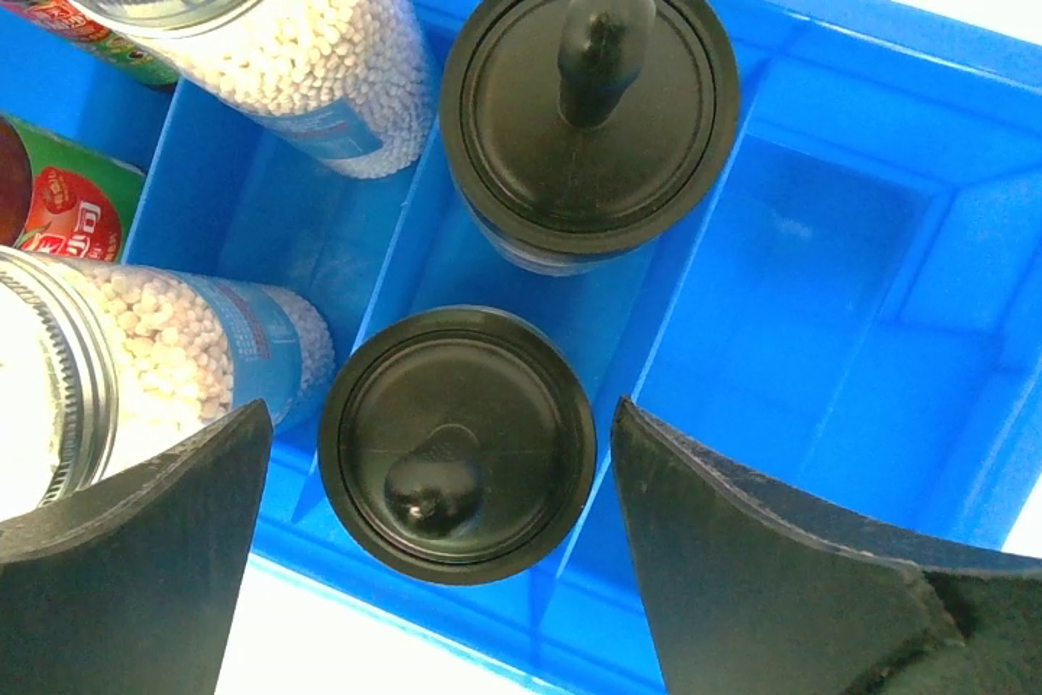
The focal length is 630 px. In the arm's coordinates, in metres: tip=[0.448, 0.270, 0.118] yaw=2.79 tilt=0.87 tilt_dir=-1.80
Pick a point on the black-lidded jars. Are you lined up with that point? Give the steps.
Black-lidded jars: pixel (589, 123)
Spot straight below the gripper: (438, 418)
Gap right in the image ≈ 0.034 m
Gap up in the image ≈ 0.062 m
Image right, in the arm's axes = (cos(yaw), sin(yaw)) = (cos(2.79), sin(2.79)) = (-0.939, 0.344)
Image up, in the arm's axes = (-sin(yaw), cos(yaw)) = (-0.344, -0.939)
Move = gap right × image right + gap up × image up = 0.034 × (-0.939, 0.344) + 0.062 × (-0.344, -0.939) = (-0.053, -0.047) m
New position = tip + move = (0.448, 0.270) + (-0.053, -0.047) = (0.395, 0.223) m
Length of the move = √((-0.053)² + (-0.047)²) = 0.071 m
Lined up (within 0.02 m)? 0.071 ≥ 0.02, so no
